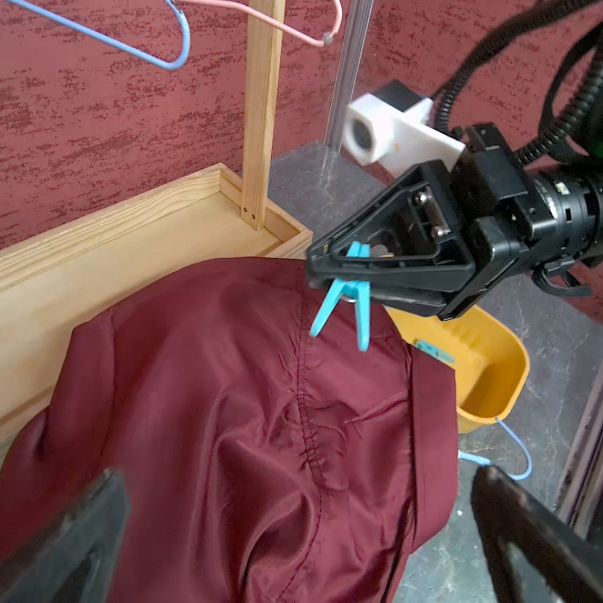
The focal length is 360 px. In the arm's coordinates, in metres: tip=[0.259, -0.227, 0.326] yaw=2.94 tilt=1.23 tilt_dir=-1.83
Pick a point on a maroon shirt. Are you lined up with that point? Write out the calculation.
Maroon shirt: pixel (280, 443)
Spot straight below the gripper: (262, 568)
Gap right in the picture ≈ 0.011 m
Gap up in the picture ≈ 0.076 m
Picture right, in the arm's axes = (cos(yaw), sin(yaw)) = (cos(2.94), sin(2.94)) = (-0.980, 0.200)
Picture up, in the arm's axes = (-sin(yaw), cos(yaw)) = (-0.200, -0.980)
Move = gap right × picture right + gap up × picture up = 0.011 × (-0.980, 0.200) + 0.076 × (-0.200, -0.980) = (-0.026, -0.072) m
Target = tip + move = (0.259, -0.227) + (-0.026, -0.072) = (0.233, -0.299) m
Distance to move = √((-0.026)² + (-0.072)²) = 0.077 m
Lined up (within 0.02 m)? 0.077 ≥ 0.02, so no
